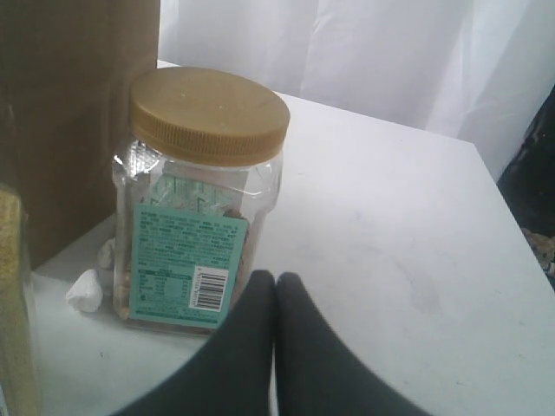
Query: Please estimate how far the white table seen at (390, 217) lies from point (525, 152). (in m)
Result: 0.397 m.
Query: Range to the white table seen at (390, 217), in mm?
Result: 471 mm.
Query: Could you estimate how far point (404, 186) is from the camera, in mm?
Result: 534 mm.
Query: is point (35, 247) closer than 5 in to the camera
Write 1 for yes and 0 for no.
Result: 0
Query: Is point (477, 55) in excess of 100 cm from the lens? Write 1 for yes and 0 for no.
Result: 0
